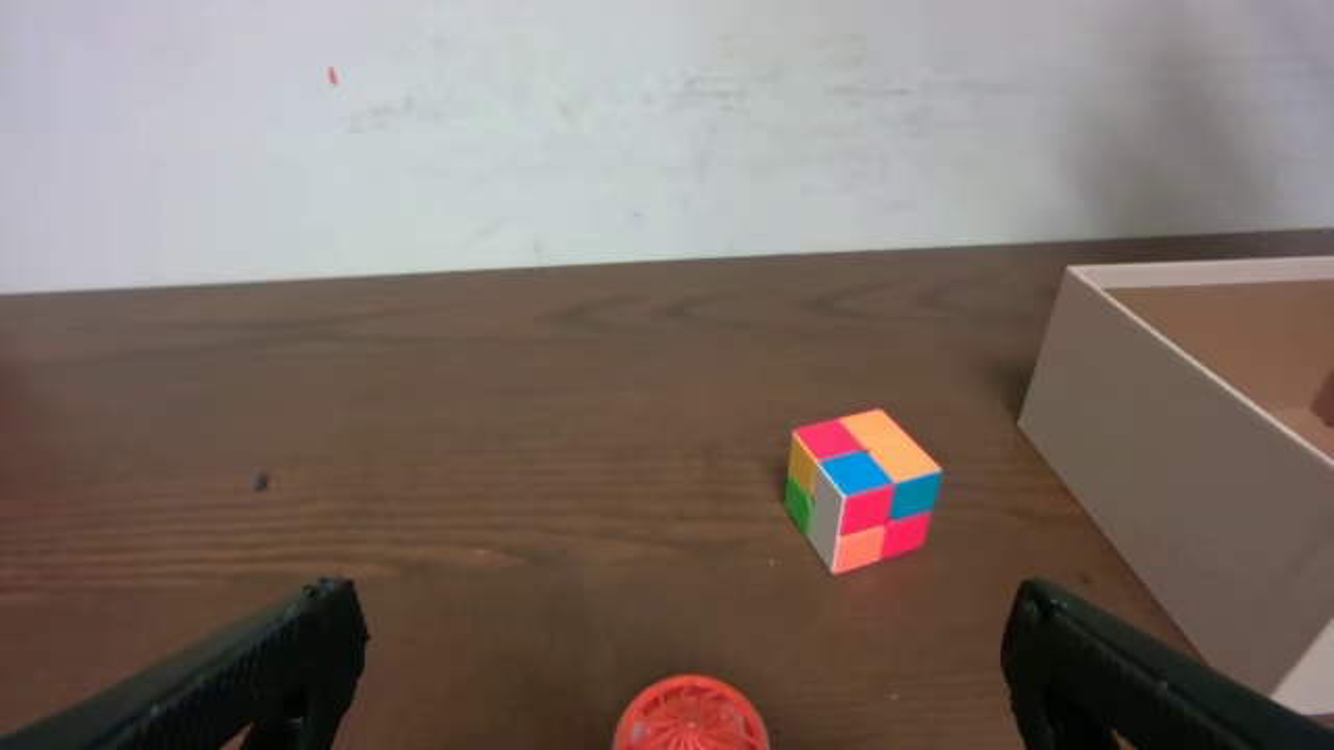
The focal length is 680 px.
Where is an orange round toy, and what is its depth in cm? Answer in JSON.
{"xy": [693, 715], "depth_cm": 22.9}
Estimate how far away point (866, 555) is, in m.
0.311
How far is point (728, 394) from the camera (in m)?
0.436
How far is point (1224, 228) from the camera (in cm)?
64.4
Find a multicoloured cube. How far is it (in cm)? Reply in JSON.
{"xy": [863, 476], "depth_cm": 29.3}
